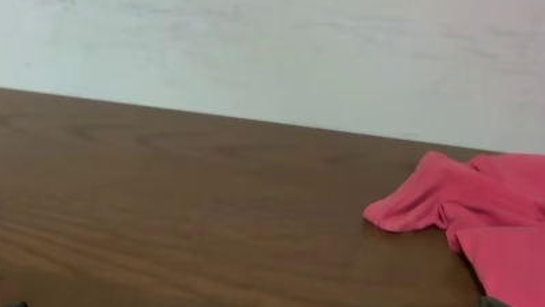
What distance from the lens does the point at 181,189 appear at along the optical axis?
1.484 ft

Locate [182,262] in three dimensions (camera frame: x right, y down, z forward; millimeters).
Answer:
(-74, 90, 357)

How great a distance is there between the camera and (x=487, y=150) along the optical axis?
1.959 ft

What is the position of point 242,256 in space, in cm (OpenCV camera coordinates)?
(-2.6, 8.7, 37.0)

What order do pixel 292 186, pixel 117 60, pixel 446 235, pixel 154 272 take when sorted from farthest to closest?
pixel 117 60 → pixel 292 186 → pixel 446 235 → pixel 154 272

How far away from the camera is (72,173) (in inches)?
18.20

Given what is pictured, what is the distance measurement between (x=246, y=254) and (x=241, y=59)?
0.305m

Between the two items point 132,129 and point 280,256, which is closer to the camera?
point 280,256

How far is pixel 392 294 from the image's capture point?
13.64 inches

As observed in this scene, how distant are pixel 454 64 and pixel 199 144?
1.079 feet

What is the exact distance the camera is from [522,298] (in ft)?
1.058

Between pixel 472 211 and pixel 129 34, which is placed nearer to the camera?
pixel 472 211

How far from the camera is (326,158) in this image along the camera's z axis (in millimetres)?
542

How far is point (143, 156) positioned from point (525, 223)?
39.6 centimetres

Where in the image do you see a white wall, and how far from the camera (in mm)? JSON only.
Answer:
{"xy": [252, 14], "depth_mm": 566}

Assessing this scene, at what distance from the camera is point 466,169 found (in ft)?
1.455

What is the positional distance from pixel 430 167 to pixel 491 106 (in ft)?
0.637

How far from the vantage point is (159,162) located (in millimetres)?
499
